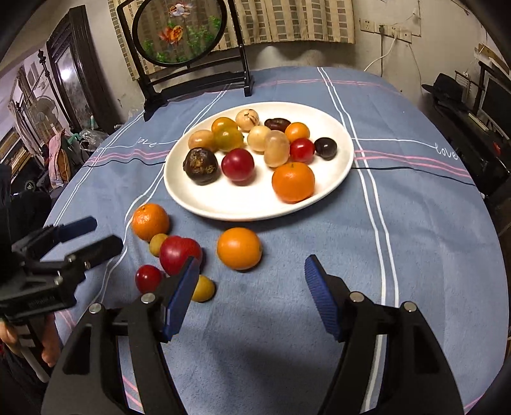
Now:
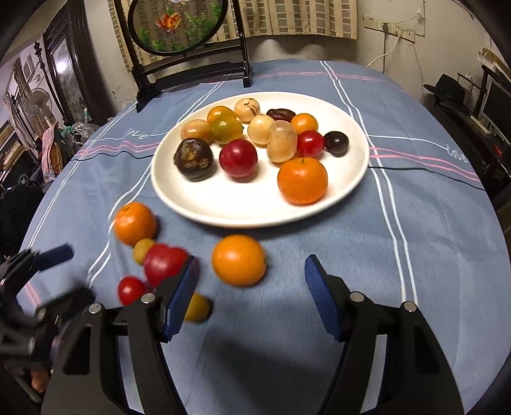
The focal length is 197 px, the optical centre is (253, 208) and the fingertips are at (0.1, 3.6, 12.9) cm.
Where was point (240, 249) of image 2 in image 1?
[240, 239]
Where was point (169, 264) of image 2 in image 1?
[181, 252]
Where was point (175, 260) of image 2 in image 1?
[186, 249]
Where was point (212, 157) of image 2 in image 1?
[216, 163]
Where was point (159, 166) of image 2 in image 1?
[171, 172]
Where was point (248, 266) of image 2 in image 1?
[246, 253]
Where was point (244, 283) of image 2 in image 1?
[243, 267]
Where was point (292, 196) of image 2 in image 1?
[284, 195]
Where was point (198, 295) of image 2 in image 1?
[205, 278]
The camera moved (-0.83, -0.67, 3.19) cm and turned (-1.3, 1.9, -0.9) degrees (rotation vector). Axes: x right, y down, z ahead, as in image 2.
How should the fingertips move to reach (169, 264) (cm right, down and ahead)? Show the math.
Match in image 1: (181, 252)
Lens distortion: too large to triangulate
Estimated depth: about 12.7 cm
Right of the camera: about -6.0 cm
Down from the camera: about 3.9 cm
From the fingertips = (right, down, depth) - fingertips = (-6.0, 3.9, 12.7) - (0.1, 3.6, 12.9) = (-6.1, 0.3, -0.2) cm
Between the fingers? no
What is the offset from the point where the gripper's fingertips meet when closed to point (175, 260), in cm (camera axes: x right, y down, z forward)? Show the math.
Match in image 1: (186, 249)
Lens distortion: too large to triangulate
Estimated depth: about 12.9 cm
Right of the camera: about -5.5 cm
Down from the camera: about 3.7 cm
From the fingertips = (right, down, depth) - fingertips = (-5.5, 3.7, 12.9) - (0.1, 3.6, 12.9) = (-5.6, 0.1, 0.0) cm
Between the fingers? no
